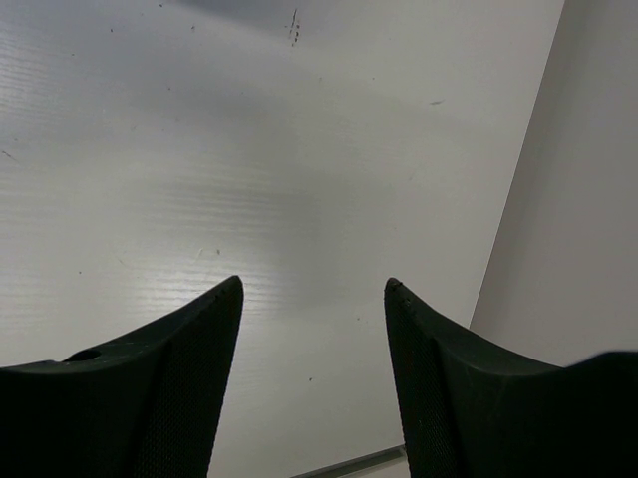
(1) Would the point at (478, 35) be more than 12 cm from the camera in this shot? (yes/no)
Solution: Yes
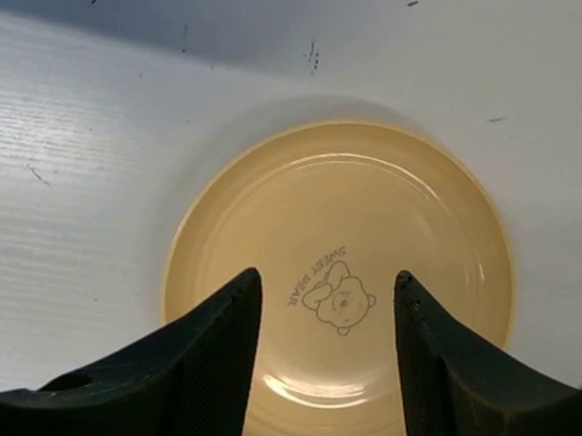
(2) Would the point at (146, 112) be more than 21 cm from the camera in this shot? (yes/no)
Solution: Yes
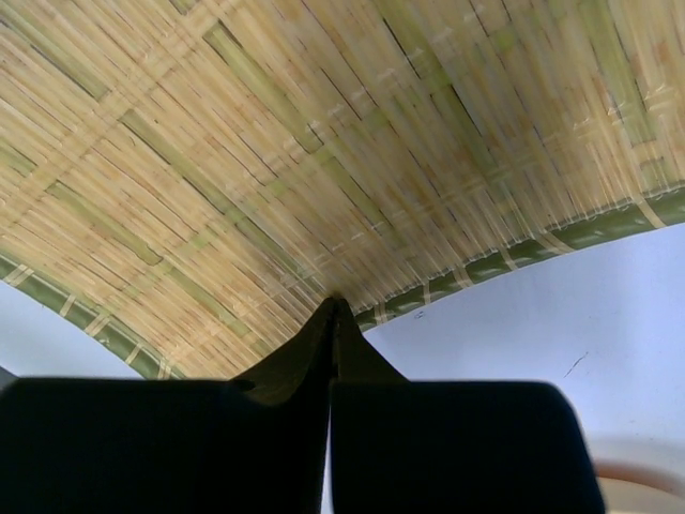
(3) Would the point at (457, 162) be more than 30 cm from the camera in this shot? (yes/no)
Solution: No
